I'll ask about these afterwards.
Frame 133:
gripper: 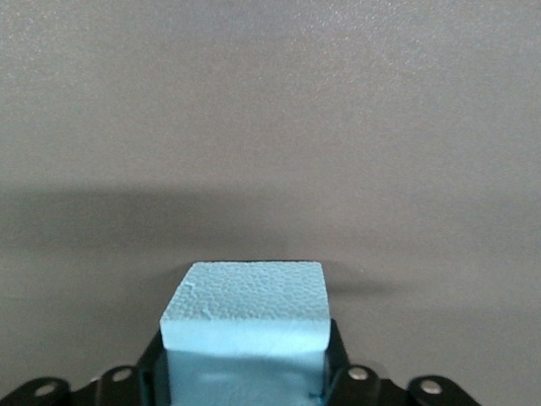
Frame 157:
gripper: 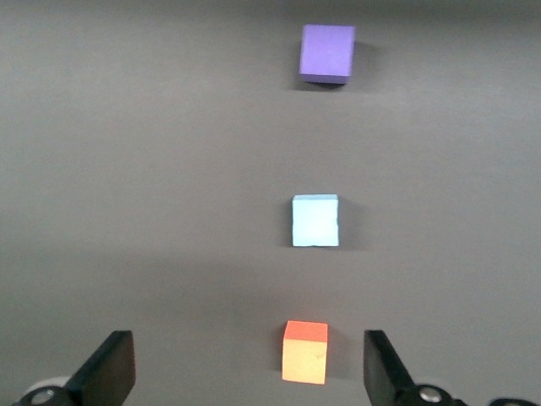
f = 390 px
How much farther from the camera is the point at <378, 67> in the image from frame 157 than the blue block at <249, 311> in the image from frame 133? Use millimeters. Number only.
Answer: 397
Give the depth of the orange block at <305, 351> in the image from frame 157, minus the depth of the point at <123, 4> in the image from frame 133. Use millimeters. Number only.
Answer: 364
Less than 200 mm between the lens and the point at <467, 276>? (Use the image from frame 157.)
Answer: no
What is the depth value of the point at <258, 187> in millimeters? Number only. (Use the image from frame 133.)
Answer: 184
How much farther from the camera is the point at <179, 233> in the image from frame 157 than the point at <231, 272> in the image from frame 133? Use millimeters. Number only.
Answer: 433
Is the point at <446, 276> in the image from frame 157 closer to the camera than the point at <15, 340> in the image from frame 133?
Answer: no
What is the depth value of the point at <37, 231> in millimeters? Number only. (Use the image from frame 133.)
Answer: 185
